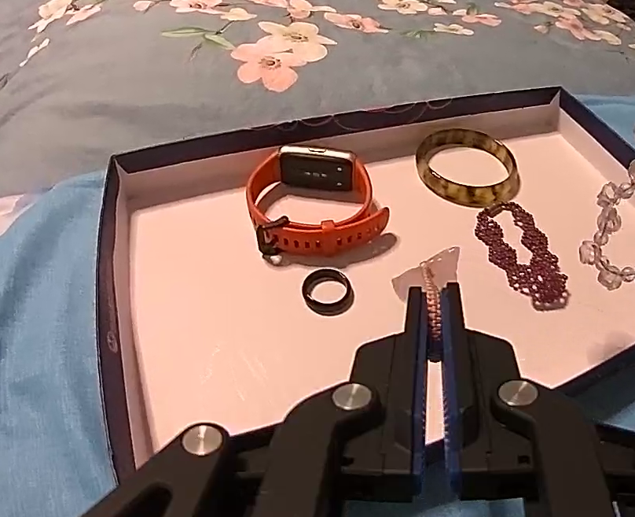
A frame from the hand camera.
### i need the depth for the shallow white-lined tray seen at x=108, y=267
Approx. 20.4 cm.

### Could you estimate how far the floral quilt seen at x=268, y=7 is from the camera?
Approx. 58.0 cm.

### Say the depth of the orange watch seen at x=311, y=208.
Approx. 25.8 cm.

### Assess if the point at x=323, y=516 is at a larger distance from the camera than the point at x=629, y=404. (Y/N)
N.

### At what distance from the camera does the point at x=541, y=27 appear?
Approx. 65.0 cm.

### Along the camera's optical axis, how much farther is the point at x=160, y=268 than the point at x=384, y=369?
Approx. 13.9 cm.

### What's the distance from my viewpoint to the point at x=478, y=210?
Approx. 25.5 cm.

